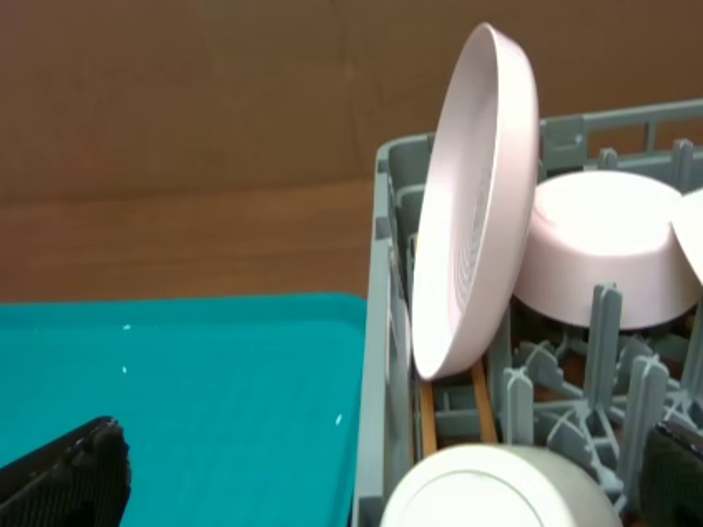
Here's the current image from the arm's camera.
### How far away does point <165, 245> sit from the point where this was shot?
22.5 inches

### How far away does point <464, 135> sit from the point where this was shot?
13.2 inches

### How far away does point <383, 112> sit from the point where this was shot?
23.0 inches

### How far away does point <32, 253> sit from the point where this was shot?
24.0 inches

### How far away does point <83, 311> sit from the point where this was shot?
18.3 inches

